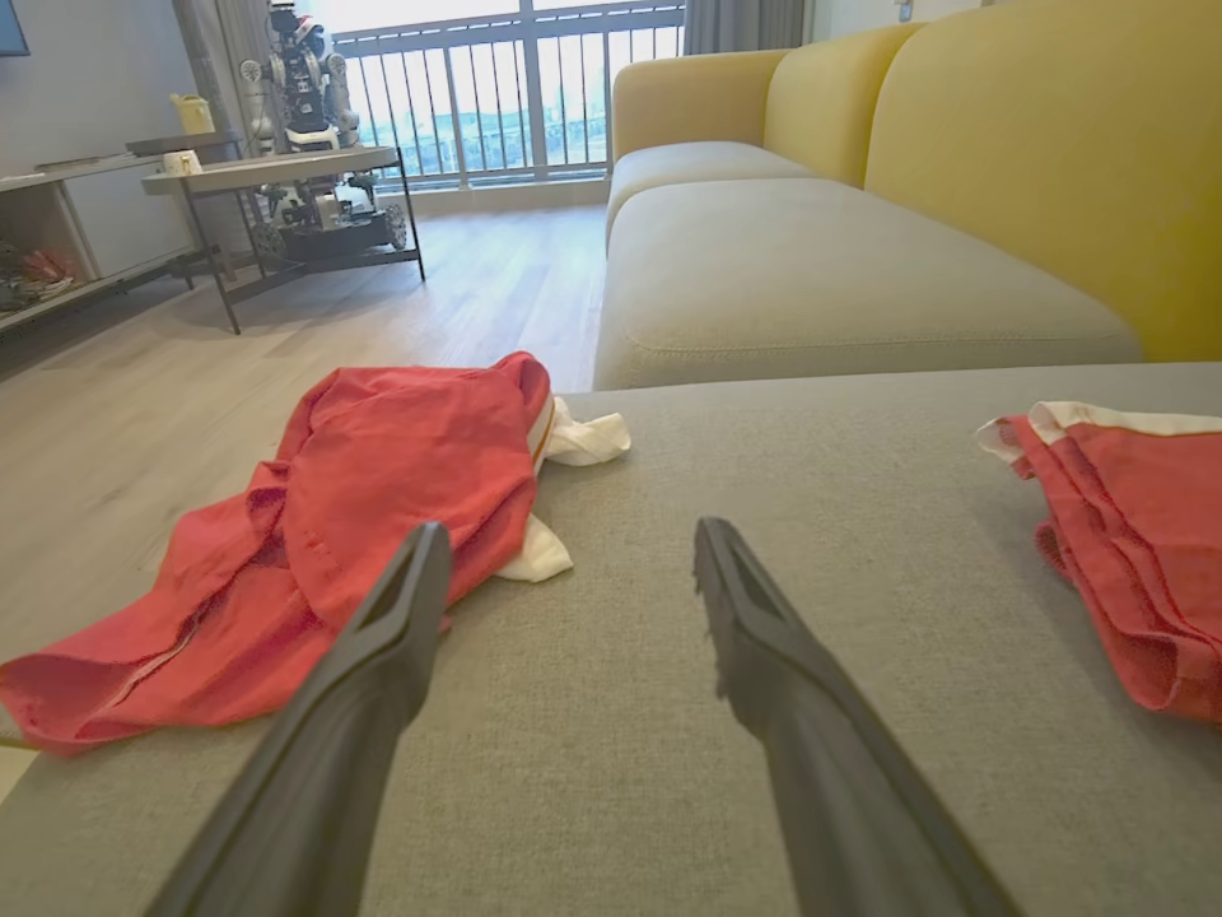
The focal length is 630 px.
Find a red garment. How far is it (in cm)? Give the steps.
Location: (400, 456)
Endpoints: (52, 750), (545, 371)
Size in pixels = sqrt((545 - 52)**2 + (750 - 371)**2) = 622 px
Actual size ~ 28.3 cm
Distance from the camera = focal length * actual size / size in pixels = 630 * 28.3 / 622 = 28.7 cm
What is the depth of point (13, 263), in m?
1.816
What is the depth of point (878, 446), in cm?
35.5
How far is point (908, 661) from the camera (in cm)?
23.0
